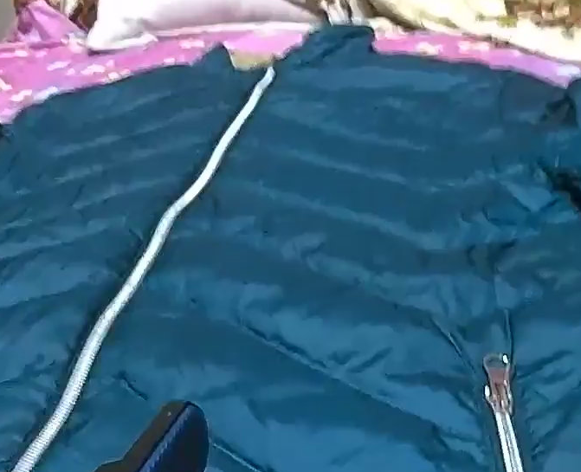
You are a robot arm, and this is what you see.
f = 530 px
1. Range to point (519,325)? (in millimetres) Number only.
200
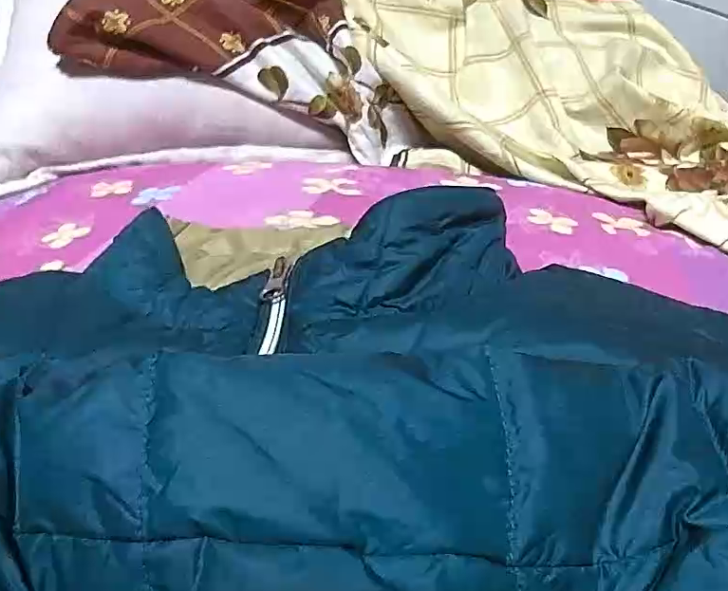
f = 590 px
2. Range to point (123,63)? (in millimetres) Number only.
492
